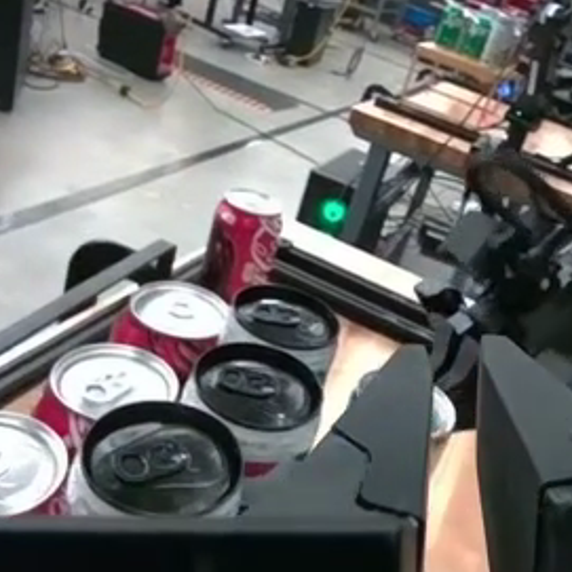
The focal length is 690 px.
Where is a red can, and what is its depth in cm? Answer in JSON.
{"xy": [239, 254], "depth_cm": 64.6}
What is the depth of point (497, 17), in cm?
202.3
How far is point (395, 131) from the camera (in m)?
1.810
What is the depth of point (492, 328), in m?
0.409
